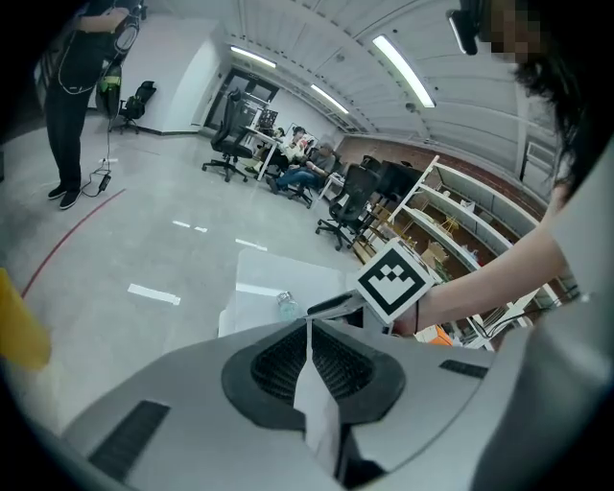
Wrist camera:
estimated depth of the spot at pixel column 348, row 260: 1.801 m.
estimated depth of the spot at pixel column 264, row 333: 0.078 m.
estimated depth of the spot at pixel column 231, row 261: 0.827 m.
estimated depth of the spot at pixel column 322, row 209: 3.182 m.
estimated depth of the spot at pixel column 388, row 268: 0.134 m.
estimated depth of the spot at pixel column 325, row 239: 1.911 m.
